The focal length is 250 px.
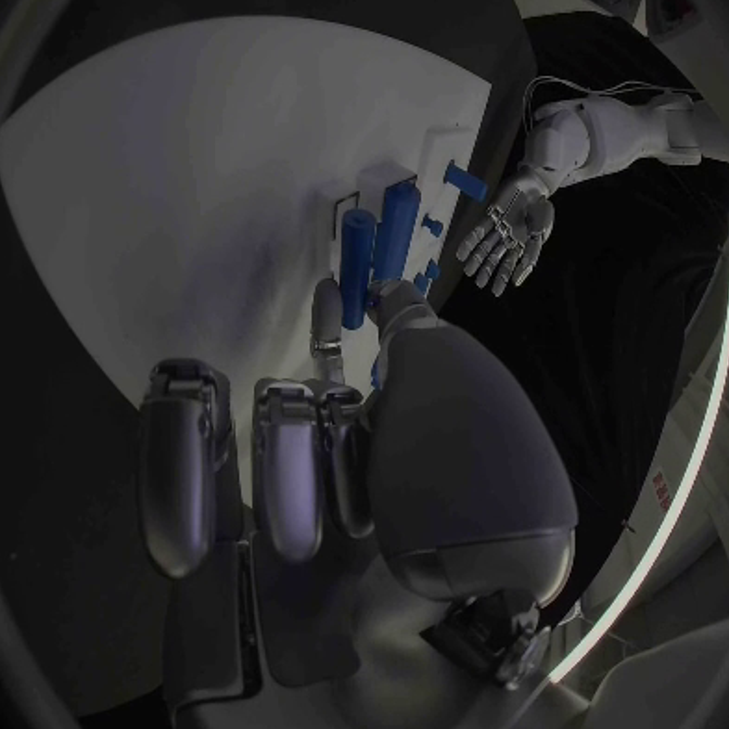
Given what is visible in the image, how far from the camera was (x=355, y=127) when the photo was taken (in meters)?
0.108

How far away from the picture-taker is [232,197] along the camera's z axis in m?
0.080

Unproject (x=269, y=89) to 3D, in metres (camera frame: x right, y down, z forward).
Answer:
(-0.036, -0.080, 0.066)

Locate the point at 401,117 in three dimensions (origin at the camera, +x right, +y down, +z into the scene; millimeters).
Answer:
(23, -130, 133)

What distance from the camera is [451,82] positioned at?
153 millimetres

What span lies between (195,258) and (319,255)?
0.245 ft

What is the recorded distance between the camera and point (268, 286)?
0.121 metres

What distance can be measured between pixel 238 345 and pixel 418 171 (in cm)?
17.9

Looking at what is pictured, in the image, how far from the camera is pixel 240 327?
0.118 metres

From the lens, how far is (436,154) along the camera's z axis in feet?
0.649

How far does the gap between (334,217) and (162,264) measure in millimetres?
89

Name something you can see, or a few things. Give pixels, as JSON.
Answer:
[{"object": "long block", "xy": [360, 245]}]

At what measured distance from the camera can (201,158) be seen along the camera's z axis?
0.062m

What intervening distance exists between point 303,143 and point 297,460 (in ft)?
0.336

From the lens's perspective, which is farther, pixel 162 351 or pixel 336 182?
pixel 336 182

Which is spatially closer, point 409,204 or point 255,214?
point 255,214

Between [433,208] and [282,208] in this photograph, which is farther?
[433,208]

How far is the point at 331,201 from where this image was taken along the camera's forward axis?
124mm
